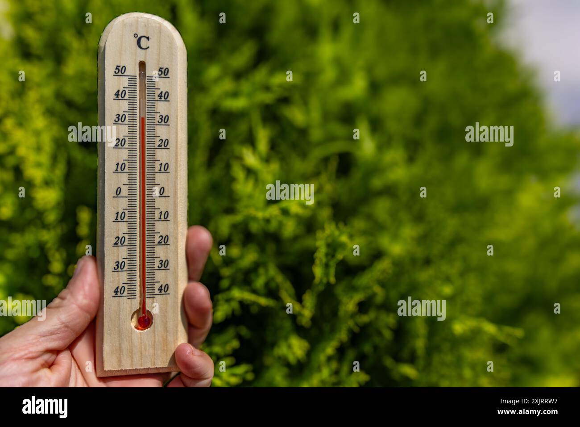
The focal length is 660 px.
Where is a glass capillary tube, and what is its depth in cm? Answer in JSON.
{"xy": [142, 198], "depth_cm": 32.9}
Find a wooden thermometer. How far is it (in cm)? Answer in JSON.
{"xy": [142, 195], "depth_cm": 32.9}
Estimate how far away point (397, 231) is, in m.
0.419
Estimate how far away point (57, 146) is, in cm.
38.8
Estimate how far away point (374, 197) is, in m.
0.431
